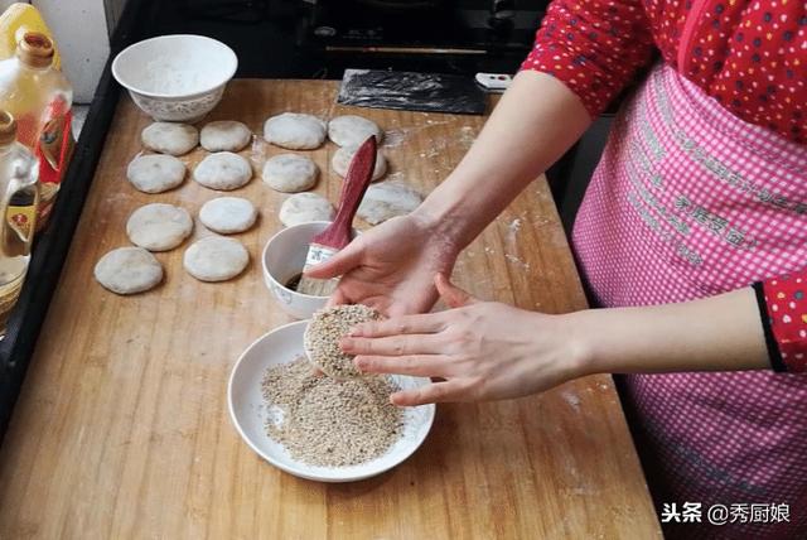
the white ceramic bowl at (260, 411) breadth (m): 0.188
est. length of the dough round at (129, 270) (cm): 7.1
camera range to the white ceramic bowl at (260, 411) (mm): 1097
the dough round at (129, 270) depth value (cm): 122.0
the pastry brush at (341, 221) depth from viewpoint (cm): 121.0
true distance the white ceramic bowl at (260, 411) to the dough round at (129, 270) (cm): 23.8
